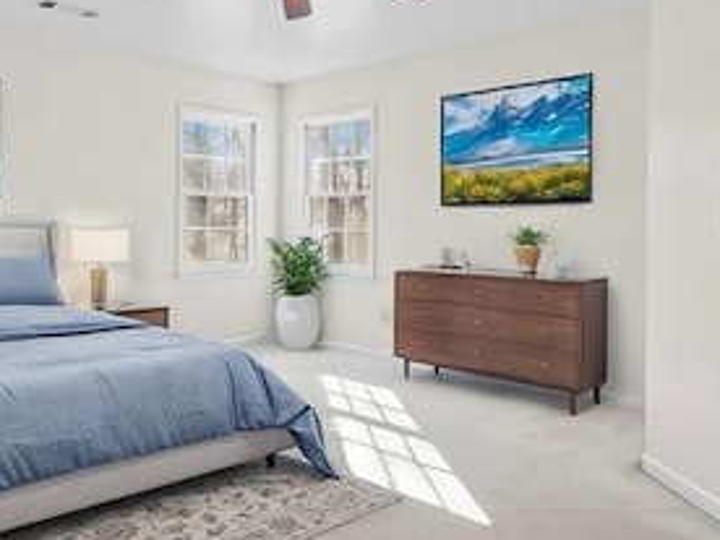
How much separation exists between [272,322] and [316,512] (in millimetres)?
4070

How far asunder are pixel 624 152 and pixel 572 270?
32.5 inches

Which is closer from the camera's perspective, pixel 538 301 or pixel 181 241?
pixel 538 301

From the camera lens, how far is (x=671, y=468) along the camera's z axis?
335 centimetres

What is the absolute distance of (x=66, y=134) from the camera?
524 centimetres

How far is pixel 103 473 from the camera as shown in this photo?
2.71 metres

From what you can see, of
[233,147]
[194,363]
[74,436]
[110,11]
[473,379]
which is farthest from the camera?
[233,147]

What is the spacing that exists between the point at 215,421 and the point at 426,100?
3634 mm

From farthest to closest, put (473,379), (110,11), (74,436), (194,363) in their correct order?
1. (473,379)
2. (110,11)
3. (194,363)
4. (74,436)

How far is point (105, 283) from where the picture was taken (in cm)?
525

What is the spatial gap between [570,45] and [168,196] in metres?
3.20

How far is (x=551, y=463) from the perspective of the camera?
3670 mm

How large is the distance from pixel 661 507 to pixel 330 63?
4.17 m

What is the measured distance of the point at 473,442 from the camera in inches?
156

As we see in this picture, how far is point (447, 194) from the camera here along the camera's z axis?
580cm

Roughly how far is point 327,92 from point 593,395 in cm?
334

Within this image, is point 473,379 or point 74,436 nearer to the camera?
point 74,436

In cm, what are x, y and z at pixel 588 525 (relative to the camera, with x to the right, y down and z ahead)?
(82, 93, 292)

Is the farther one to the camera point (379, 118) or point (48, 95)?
point (379, 118)

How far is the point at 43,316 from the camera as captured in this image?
3692mm

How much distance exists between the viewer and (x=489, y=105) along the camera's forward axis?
218 inches

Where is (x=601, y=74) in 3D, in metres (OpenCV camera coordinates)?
(1.53, -1.27, 4.98)

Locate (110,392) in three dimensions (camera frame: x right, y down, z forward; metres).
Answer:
(-0.93, 0.45, 2.76)
